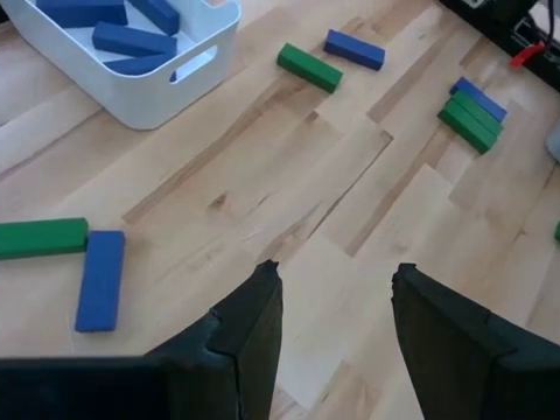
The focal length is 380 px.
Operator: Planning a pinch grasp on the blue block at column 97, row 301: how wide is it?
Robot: 2.5 cm
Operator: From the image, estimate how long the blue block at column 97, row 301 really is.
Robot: 7.5 cm
